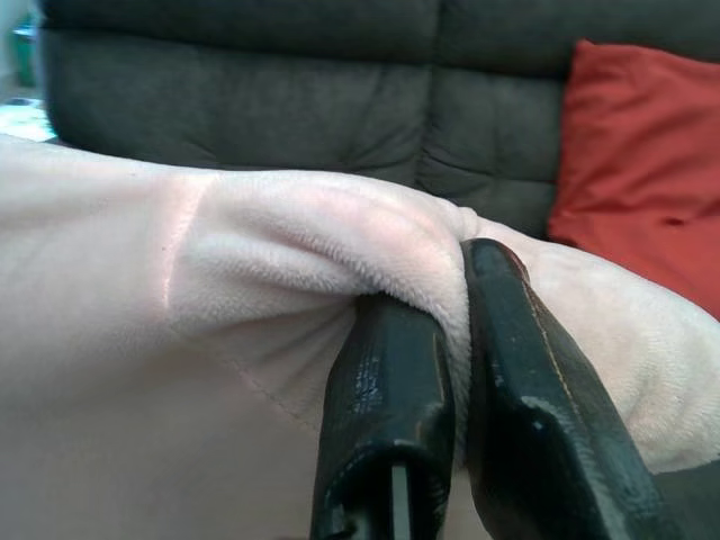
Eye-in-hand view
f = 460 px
Quick one: depth of pixel <168, 350> (cm)? No need to be exact. Leave out the unit.
Answer:
9
Which one's nearer, pixel <426, 344> or pixel <241, 28>?
Answer:
pixel <426, 344>
Pixel <298, 207> is how far from the camera (cm)? No need to be exact. Leave out the unit.
Answer:
8
Give me the depth of pixel <115, 162>. Measure in cm. No need to be exact. Leave out the unit.
Answer:
11
